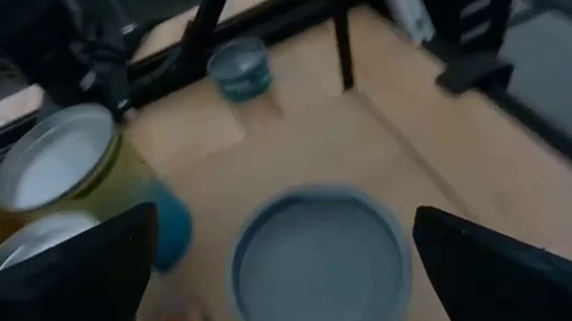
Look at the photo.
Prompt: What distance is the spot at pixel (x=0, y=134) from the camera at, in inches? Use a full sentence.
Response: From the viewpoint of this photo, the spot at pixel (x=0, y=134) is 17.4 inches away.

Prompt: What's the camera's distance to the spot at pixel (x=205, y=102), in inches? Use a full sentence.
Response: The camera is separated from the spot at pixel (x=205, y=102) by 16.0 inches.

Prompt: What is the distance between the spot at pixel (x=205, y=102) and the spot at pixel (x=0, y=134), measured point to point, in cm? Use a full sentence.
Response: As the crow flies, the spot at pixel (x=205, y=102) to the spot at pixel (x=0, y=134) is 27.8 centimeters.

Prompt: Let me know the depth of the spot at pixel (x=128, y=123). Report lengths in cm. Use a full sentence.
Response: The spot at pixel (x=128, y=123) appears at a camera distance of 41.9 centimeters.

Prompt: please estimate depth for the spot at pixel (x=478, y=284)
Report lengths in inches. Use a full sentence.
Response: The spot at pixel (x=478, y=284) lies at roughly 3.4 inches from the camera.

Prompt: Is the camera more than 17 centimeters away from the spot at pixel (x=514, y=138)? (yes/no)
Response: yes

